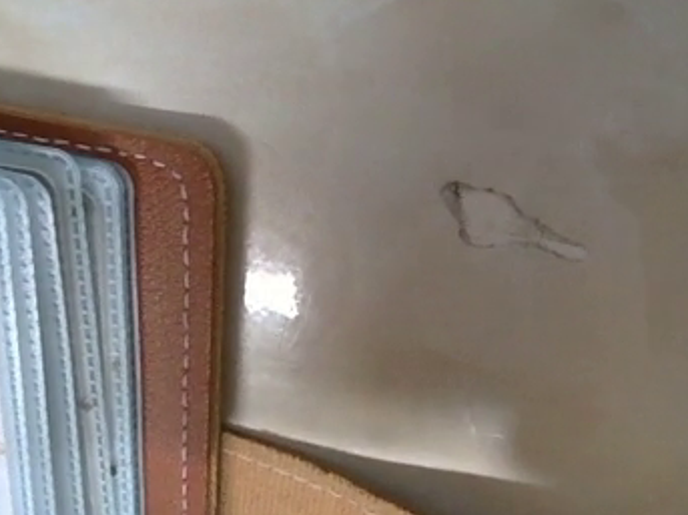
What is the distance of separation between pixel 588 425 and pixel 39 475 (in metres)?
0.072

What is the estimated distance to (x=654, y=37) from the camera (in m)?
0.076

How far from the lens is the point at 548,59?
0.262 ft

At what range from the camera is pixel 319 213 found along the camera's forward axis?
0.309ft

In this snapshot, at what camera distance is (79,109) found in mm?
98

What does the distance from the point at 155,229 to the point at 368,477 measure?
0.044 m

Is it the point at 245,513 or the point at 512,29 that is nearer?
the point at 512,29

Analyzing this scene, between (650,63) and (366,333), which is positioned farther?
(366,333)

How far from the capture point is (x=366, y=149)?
89 millimetres

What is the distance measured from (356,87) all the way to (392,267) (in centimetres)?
2.2

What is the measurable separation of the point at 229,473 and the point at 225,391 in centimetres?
1.3

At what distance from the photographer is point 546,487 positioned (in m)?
0.100

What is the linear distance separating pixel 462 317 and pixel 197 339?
3.4 centimetres

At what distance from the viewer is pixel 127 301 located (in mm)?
99

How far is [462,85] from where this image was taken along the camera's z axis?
0.273 ft

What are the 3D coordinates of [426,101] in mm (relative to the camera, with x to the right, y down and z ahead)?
(9, -17, 85)

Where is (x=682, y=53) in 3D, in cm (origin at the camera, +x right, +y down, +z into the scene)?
(3.3, -2.0, 7.6)

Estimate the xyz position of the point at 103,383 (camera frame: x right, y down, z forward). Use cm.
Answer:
(-3.1, 1.6, 10.3)

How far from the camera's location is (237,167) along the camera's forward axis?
0.311ft

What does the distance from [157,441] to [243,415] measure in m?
0.012
